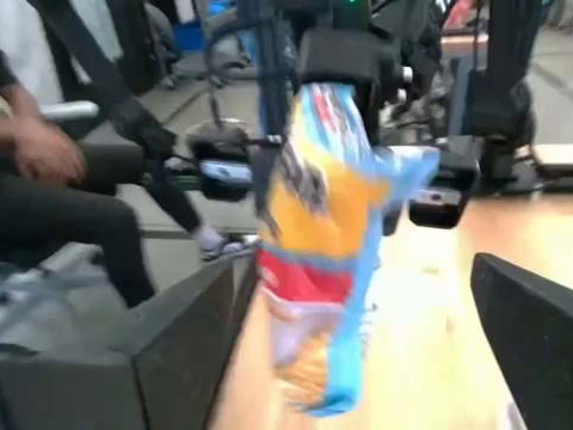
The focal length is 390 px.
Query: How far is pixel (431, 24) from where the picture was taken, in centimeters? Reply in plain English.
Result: Relative to the camera, pixel (431, 24) sits at a depth of 33.7 cm.
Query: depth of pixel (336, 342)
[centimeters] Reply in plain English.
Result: Measured from the camera, pixel (336, 342) is 13.6 cm away.
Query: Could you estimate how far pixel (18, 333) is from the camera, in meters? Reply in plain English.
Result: Looking through the camera, pixel (18, 333) is about 1.533 m away.
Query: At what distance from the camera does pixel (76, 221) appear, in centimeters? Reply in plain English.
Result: Pixel (76, 221) lies at roughly 111.3 cm from the camera.
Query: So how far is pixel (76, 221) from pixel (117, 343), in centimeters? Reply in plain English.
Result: The distance from pixel (76, 221) to pixel (117, 343) is 118.6 cm.
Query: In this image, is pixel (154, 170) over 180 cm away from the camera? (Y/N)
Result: N
